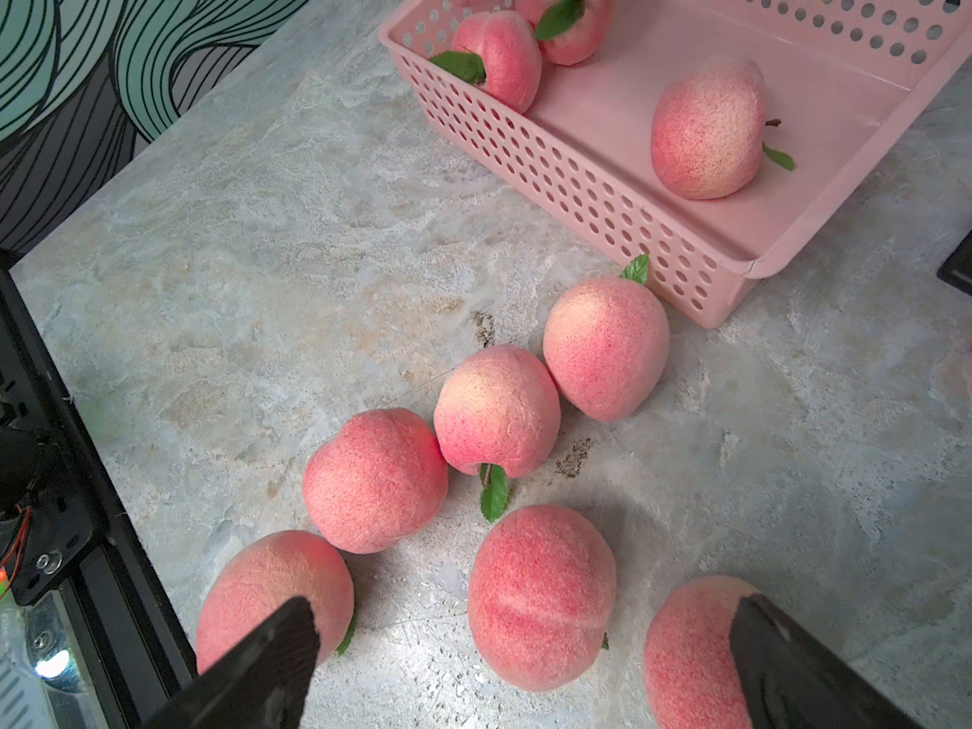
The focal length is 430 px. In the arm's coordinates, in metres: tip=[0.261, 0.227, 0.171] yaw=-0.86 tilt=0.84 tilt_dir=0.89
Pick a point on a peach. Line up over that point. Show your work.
Peach: pixel (541, 592)
Where the gripper would land: (559, 585)
Offset right in the image ≈ -0.008 m
Offset up in the image ≈ -0.003 m
Image right, in the arm's axes = (cos(yaw), sin(yaw)) = (cos(-0.86), sin(-0.86)) = (0.652, -0.758)
Image up, in the arm's axes = (-sin(yaw), cos(yaw)) = (0.758, 0.652)
Move = offset right · image right + offset up · image up = -0.008 · (0.652, -0.758) + (-0.003) · (0.758, 0.652) = (-0.007, 0.004) m
Target = tip + move = (0.261, 0.227) + (-0.007, 0.004) = (0.254, 0.231) m
Length of the move = √((-0.007)² + 0.004²) = 0.008 m
Lined up to begin with (within 0.02 m)? 0.008 < 0.02, so yes
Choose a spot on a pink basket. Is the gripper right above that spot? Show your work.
Pink basket: pixel (857, 64)
Where the gripper would land: (559, 585)
Offset right in the image ≈ 0.229 m
Offset up in the image ≈ 0.338 m
Image right, in the arm's axes = (cos(yaw), sin(yaw)) = (cos(-0.86), sin(-0.86)) = (0.652, -0.758)
Image up, in the arm's axes = (-sin(yaw), cos(yaw)) = (0.758, 0.652)
Move = offset right · image right + offset up · image up = 0.229 · (0.652, -0.758) + 0.338 · (0.758, 0.652) = (0.406, 0.047) m
Target = tip + move = (0.261, 0.227) + (0.406, 0.047) = (0.667, 0.274) m
Length of the move = √(0.406² + 0.047²) = 0.409 m
Lined up (within 0.02 m)? 0.409 ≥ 0.02, so no
